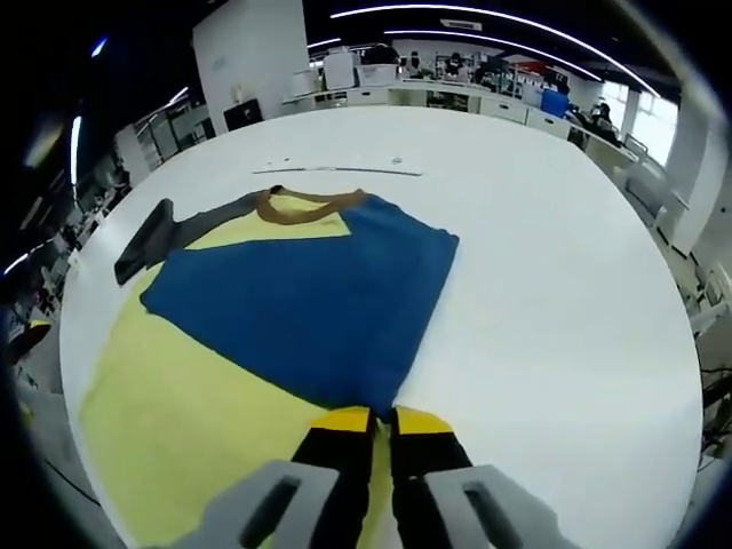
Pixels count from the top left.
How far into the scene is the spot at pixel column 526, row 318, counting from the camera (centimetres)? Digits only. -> 14.6
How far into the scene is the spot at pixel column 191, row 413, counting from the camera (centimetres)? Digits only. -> 11.3
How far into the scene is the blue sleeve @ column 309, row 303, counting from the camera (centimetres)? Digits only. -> 15.0
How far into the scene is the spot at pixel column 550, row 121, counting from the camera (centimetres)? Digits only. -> 119.9
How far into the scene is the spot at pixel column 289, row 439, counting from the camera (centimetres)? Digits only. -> 10.7
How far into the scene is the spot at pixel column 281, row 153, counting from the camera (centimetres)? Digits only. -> 38.7
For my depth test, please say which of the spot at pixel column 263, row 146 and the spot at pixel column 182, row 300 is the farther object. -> spot at pixel column 263, row 146
